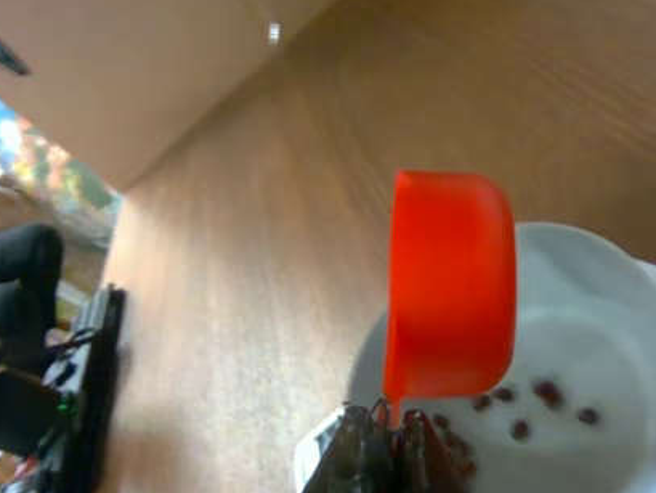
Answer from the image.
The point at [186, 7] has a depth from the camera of 0.85 metres.
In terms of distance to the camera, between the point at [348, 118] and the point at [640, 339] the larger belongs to the point at [348, 118].
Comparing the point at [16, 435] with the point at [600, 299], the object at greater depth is the point at [16, 435].
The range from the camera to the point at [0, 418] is 0.46 metres.
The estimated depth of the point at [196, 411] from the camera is 0.42 metres.
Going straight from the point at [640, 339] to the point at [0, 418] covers 0.49 metres.
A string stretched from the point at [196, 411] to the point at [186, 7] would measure 0.67 metres.
